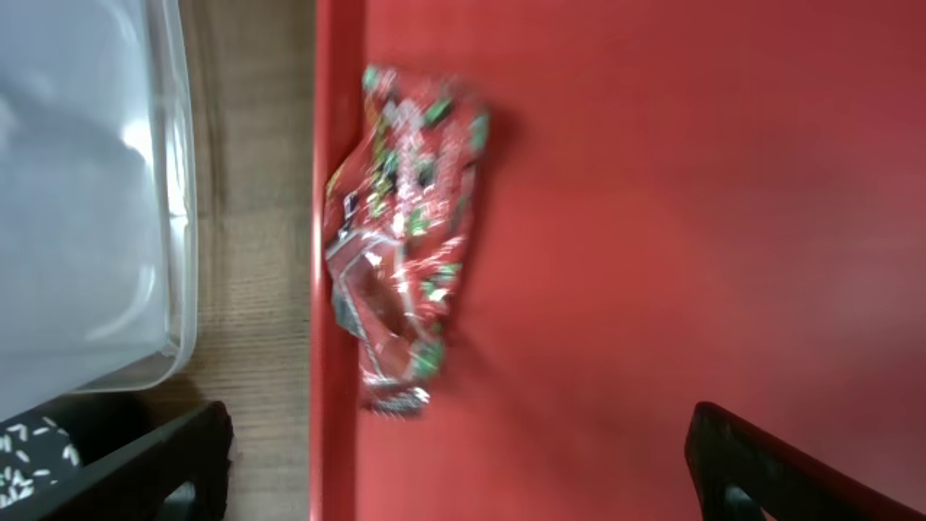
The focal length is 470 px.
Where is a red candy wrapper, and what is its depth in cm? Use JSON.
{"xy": [400, 185], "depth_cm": 17.3}
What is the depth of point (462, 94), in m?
0.18
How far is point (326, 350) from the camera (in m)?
0.18
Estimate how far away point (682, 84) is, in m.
0.18
